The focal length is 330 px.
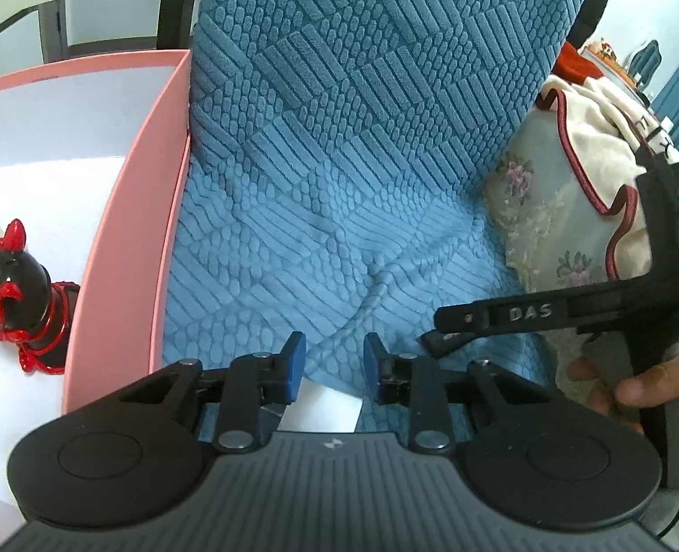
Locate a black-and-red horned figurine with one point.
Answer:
[18, 299]

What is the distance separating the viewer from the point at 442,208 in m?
0.382

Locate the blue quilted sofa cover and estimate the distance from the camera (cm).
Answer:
(336, 233), 29.9 cm

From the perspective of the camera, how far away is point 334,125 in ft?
1.011

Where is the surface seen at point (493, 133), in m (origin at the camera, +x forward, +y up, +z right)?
(0.337, 0.164, 0.180)

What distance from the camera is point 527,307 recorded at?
0.155 meters

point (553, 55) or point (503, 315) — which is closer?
point (503, 315)

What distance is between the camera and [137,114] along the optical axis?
24.9 centimetres

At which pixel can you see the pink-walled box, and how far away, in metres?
[127,233], 0.135 metres

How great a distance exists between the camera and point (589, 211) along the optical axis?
0.873ft

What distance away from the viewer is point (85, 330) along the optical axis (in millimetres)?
90

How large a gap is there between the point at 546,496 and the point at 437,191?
0.382m

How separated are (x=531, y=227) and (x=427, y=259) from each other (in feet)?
0.450

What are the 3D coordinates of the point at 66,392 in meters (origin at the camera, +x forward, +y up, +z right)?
(0.072, -0.036, -0.082)

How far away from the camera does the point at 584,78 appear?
0.309m

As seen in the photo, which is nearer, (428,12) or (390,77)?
(428,12)

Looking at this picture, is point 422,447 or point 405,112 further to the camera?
point 405,112

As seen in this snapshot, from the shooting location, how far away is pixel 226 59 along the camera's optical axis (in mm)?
231

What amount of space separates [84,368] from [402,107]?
33.2 centimetres

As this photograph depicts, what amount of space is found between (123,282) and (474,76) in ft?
1.143
